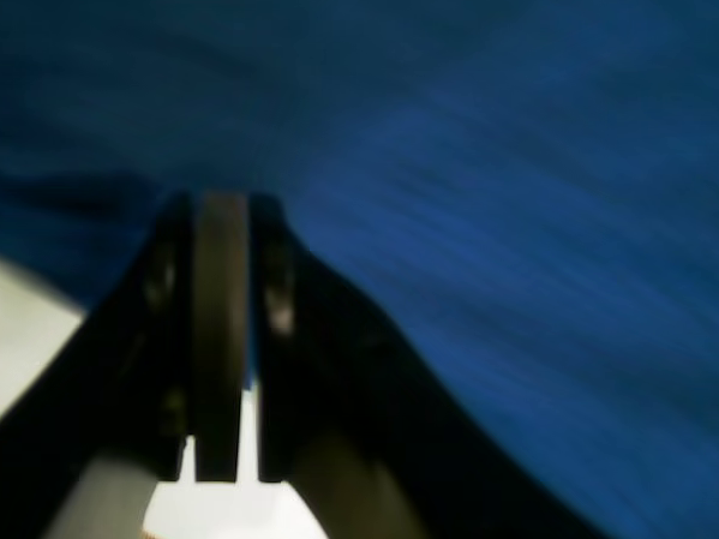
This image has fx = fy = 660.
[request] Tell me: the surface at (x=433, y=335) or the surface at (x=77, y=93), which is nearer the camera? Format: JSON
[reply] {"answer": "surface at (x=77, y=93)"}
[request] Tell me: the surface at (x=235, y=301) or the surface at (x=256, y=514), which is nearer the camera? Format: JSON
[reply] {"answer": "surface at (x=235, y=301)"}
